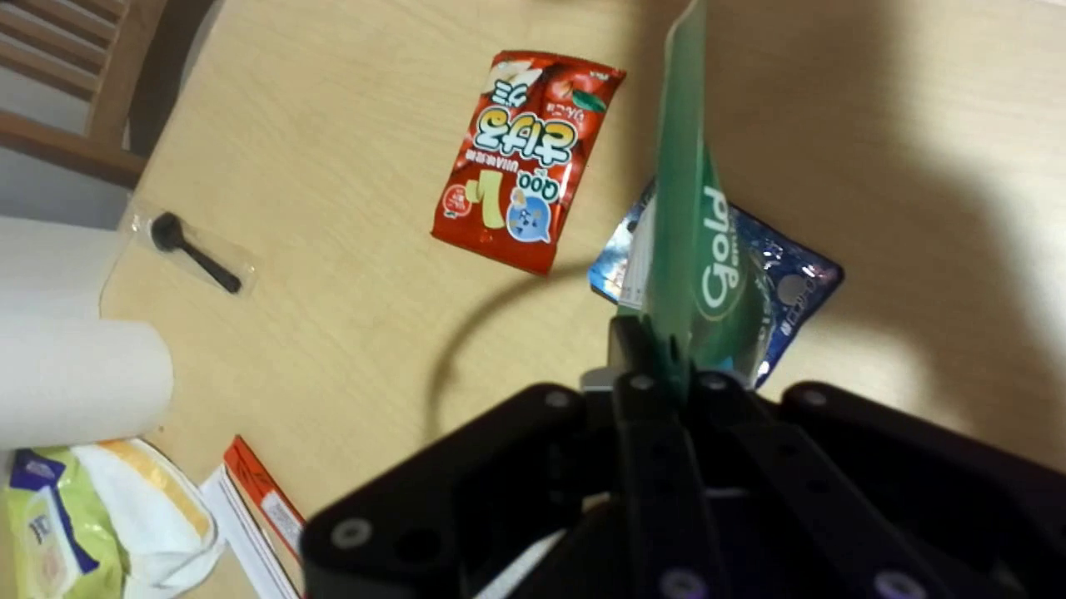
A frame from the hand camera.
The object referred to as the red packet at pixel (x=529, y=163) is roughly 148 millimetres long.
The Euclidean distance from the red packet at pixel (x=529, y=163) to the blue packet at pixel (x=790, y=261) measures 174 millimetres.
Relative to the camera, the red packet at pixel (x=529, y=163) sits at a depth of 405 millimetres.
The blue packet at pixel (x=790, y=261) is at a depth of 342 millimetres.
